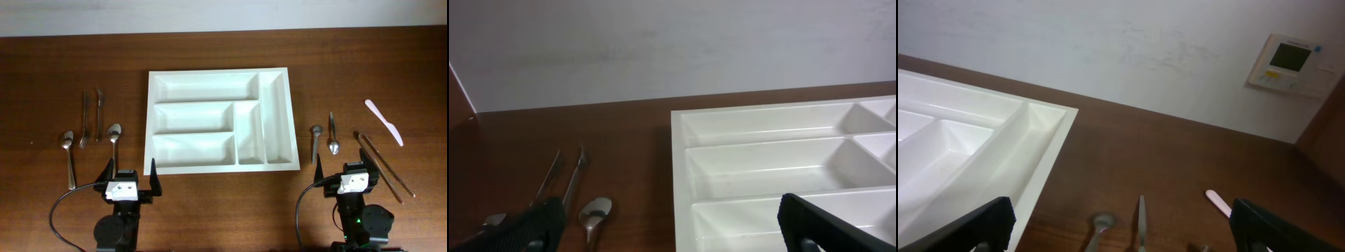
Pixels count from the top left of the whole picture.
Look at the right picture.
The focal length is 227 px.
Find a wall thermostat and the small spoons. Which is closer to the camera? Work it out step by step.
Wall thermostat: at (1285, 63), depth ~ 55.6 cm
Small spoons: at (1099, 227), depth ~ 28.2 cm
Depths: 28.2 < 55.6
Closer: small spoons
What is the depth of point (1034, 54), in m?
0.588
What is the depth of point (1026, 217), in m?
0.213
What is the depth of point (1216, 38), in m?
0.549
